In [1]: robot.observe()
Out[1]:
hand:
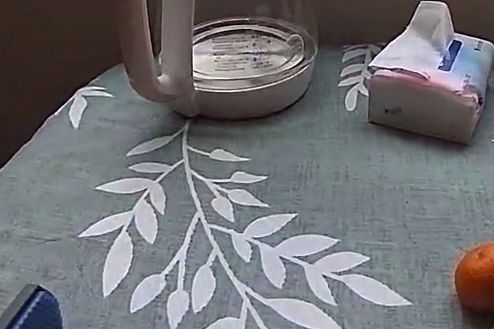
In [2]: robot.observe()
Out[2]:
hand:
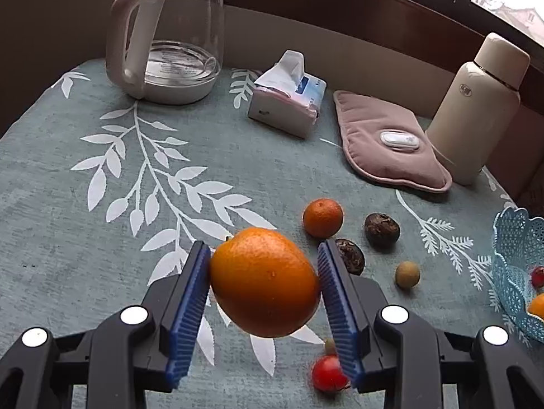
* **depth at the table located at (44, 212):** 26 centimeters
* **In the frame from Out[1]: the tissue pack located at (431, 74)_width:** 10 centimeters
